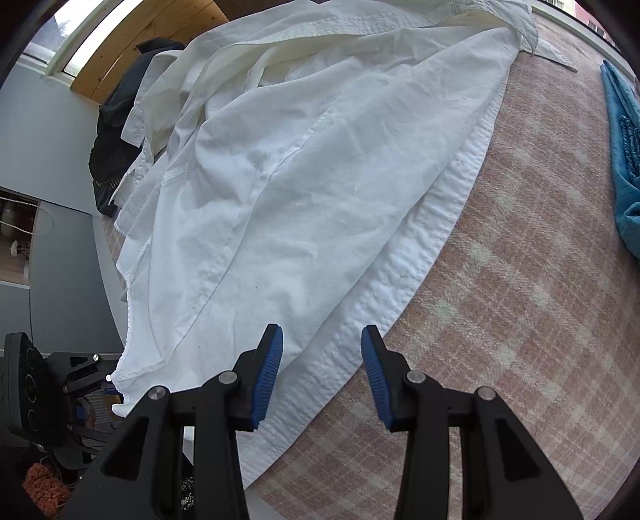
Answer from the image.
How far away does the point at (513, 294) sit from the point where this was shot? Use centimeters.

~10.2 centimeters

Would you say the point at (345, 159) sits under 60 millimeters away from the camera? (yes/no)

no

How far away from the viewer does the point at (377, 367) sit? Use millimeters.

~90 millimeters

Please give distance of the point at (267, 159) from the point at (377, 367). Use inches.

~5.7 inches

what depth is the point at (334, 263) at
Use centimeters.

~13.4 centimeters

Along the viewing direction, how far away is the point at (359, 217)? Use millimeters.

~133 millimeters

